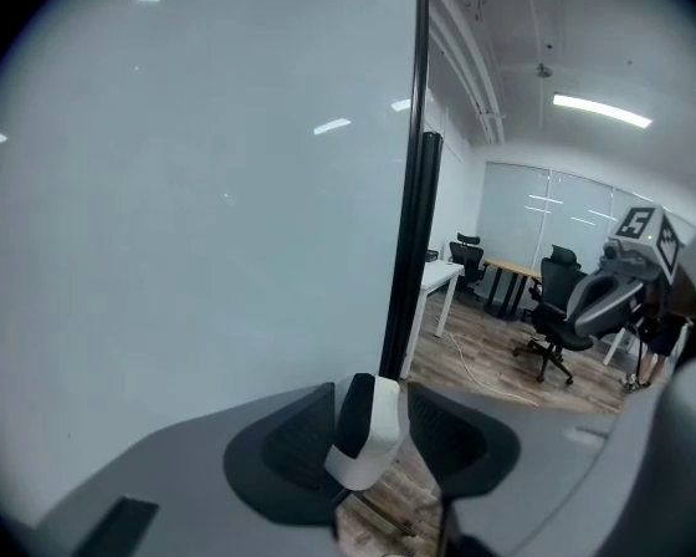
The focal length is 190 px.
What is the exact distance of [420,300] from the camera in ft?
3.41

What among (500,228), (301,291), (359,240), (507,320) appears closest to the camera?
(301,291)

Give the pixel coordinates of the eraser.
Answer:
(367, 433)

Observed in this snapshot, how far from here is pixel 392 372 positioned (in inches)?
8.57

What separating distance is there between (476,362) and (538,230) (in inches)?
104.65

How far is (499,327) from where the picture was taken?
6.335 feet

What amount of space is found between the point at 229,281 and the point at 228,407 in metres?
0.07

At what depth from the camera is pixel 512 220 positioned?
2477mm

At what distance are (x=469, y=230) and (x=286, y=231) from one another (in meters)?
3.82

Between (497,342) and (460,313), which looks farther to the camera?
(460,313)

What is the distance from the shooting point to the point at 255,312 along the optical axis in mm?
83

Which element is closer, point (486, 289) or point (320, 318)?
point (320, 318)

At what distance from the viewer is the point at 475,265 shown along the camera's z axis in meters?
2.50

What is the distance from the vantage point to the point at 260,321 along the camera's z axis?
0.09 meters

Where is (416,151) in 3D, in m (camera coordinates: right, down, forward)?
(0.055, -0.107, 0.134)

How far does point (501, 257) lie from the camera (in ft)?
8.86

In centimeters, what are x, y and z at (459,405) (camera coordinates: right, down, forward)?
(4.3, 5.0, 5.6)

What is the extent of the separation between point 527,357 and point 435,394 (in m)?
2.35
